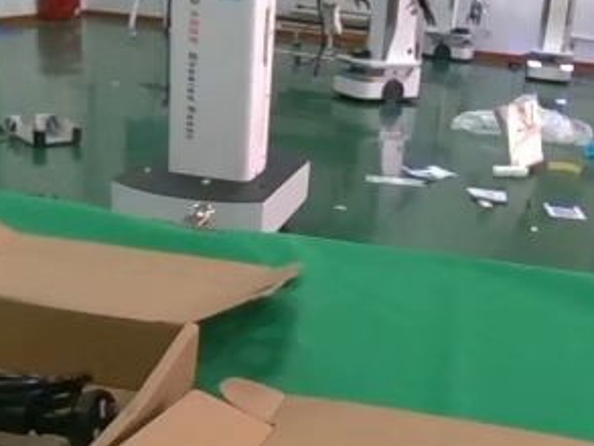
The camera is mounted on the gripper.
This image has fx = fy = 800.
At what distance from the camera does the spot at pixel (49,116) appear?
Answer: Around 418.5 centimeters.
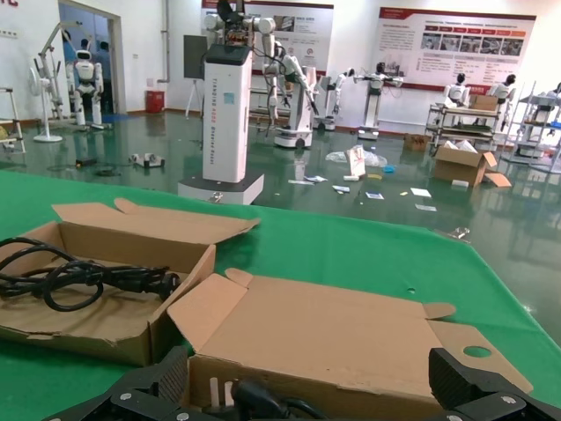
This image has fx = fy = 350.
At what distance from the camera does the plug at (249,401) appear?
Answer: Around 25.3 centimeters.
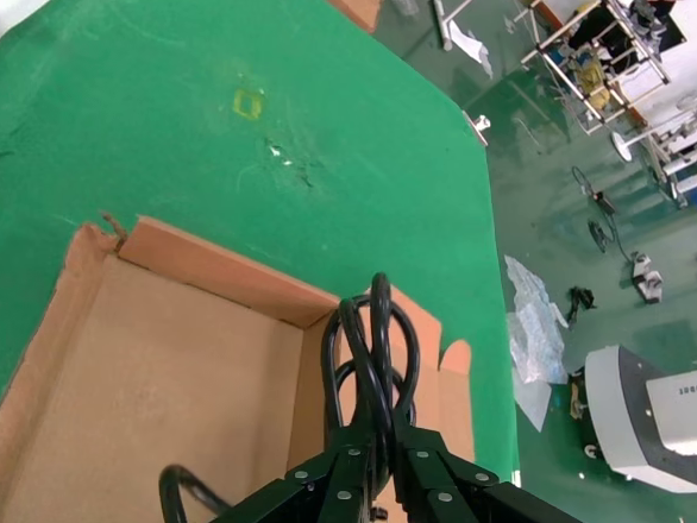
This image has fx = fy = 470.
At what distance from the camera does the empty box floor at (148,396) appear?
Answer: Around 32.6 centimeters.
